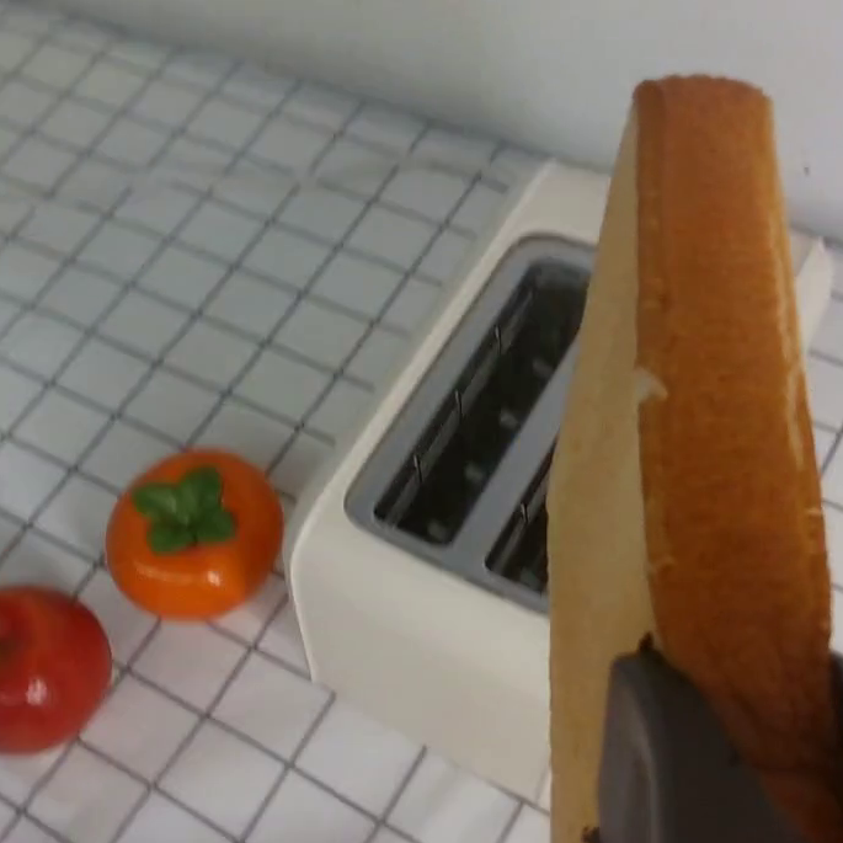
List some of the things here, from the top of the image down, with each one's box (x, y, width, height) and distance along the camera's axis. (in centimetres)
white toaster: [286, 162, 546, 635]; 36.9 cm
orange persimmon: [106, 449, 178, 171]; 49.3 cm

